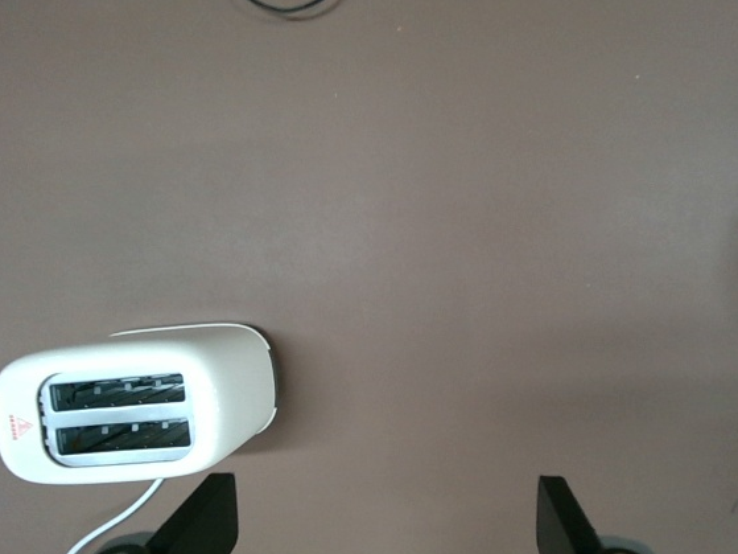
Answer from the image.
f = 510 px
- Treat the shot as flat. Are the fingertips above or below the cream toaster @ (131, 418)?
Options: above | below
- below
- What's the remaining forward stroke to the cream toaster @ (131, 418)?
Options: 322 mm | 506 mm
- 322 mm
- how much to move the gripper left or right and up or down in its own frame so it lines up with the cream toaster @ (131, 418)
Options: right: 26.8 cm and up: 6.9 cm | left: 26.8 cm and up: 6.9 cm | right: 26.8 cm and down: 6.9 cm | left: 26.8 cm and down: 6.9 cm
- left: 26.8 cm and down: 6.9 cm
